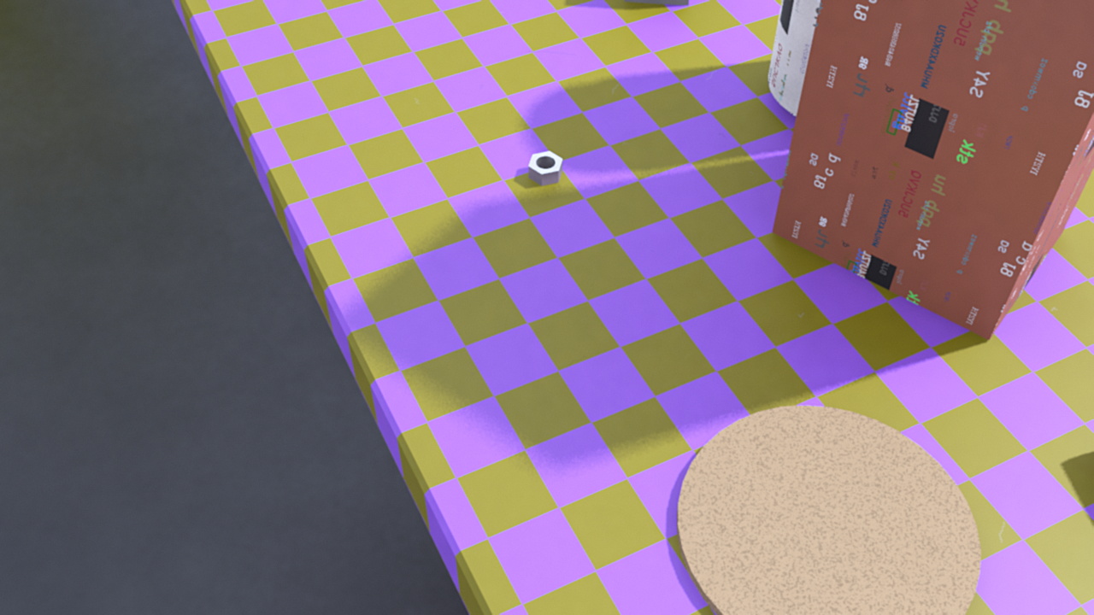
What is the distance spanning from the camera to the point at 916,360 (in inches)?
15.91

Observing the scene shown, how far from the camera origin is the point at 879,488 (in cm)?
36.3

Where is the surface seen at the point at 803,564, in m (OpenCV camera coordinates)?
(0.079, 0.079, 0.345)

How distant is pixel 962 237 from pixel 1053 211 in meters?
0.030

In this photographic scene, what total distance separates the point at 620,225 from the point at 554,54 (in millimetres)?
119

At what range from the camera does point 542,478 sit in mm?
370

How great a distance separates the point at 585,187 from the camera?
466 millimetres

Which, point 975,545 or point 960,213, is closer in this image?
point 975,545

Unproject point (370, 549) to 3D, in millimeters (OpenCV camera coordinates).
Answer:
(-182, 250, 1154)

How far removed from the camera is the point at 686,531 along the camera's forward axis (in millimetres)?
352

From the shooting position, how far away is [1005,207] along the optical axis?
0.370 metres

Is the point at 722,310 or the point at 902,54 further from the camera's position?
the point at 722,310

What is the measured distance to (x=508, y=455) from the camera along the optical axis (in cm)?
37.7

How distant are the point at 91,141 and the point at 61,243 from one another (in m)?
0.207

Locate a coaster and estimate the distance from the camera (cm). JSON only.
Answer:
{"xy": [825, 520], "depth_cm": 35.5}

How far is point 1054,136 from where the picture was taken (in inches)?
13.53

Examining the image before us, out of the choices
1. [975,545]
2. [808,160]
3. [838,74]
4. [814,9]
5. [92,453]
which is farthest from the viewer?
[92,453]

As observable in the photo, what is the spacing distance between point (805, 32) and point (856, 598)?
0.235 metres
